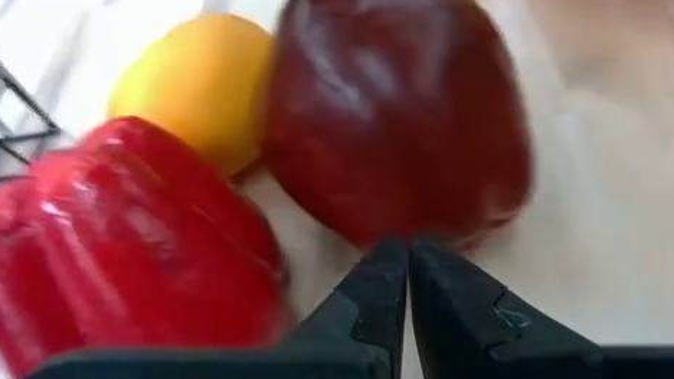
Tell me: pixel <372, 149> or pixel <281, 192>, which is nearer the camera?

pixel <372, 149>

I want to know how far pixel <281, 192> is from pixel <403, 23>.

9.4 centimetres

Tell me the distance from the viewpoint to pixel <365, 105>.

10.7 centimetres

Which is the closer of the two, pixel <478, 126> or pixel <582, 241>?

pixel <478, 126>

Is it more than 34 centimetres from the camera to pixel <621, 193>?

nope

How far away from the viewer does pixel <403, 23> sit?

10.8 centimetres

